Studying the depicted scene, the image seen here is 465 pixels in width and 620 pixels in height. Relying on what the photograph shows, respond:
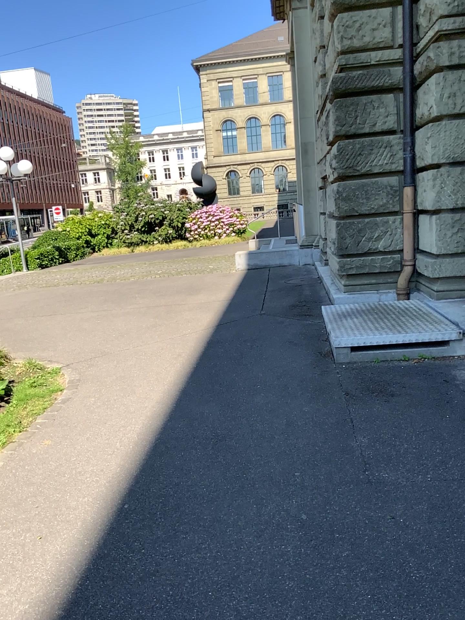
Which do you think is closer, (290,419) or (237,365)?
(290,419)

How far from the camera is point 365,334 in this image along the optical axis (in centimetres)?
486

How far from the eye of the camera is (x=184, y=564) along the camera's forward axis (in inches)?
88.3

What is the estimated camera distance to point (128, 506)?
2723 mm

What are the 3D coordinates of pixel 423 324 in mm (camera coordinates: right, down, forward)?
(1832, 203, 4895)

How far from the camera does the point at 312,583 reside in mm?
2062

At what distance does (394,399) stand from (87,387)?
263 centimetres

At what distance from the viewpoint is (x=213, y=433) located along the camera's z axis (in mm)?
3488

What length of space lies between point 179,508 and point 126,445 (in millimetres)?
883

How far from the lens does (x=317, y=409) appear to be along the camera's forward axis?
12.2 ft

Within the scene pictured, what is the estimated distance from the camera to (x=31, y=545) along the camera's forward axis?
8.18 feet

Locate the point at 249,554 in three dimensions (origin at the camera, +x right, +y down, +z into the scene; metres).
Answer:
(0.08, 1.11, 2.26)

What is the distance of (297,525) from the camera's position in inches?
95.6

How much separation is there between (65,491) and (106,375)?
2.00 m

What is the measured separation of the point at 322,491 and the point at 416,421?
1023 mm

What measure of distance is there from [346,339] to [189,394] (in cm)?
158

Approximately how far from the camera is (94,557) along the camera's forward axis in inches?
92.6

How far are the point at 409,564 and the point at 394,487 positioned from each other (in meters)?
0.57

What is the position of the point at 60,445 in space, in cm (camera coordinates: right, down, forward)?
(-117, 97, 351)
